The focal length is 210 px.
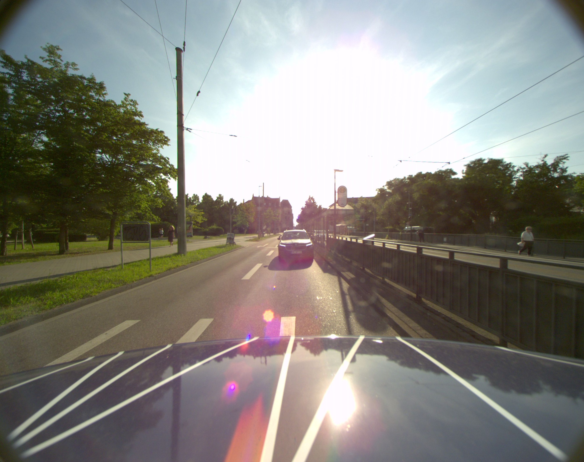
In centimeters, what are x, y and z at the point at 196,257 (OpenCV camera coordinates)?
(-546, 139, 1154)

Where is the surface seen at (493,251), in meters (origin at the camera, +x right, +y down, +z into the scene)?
(13.48, 1.21, 13.82)

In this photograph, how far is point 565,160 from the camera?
29.7 meters

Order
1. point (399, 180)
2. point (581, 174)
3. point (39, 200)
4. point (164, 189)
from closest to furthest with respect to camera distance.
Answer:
1. point (39, 200)
2. point (164, 189)
3. point (581, 174)
4. point (399, 180)

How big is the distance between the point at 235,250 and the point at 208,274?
8192mm

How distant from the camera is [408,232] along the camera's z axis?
27.2 meters

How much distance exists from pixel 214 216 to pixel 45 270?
6112 centimetres

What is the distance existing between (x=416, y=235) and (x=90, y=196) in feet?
94.0

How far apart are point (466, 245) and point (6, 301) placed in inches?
928

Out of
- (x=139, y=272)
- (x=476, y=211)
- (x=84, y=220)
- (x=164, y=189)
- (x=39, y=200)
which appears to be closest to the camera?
(x=139, y=272)

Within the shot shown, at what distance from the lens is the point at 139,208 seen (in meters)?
13.5

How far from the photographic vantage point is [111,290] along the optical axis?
5563 mm

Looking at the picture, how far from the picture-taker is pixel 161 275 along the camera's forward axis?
7.37m

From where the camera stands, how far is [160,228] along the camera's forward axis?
34270 millimetres

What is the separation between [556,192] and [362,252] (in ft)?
118

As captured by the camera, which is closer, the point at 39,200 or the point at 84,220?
the point at 39,200

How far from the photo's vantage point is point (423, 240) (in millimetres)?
21339

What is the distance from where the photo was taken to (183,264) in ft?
31.5

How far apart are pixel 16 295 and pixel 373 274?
8612mm

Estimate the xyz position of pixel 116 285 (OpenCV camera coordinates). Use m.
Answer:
(-5.13, 1.51, 5.97)

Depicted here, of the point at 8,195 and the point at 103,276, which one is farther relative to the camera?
the point at 8,195

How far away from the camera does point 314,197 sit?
1161 inches

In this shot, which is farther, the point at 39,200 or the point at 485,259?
the point at 485,259
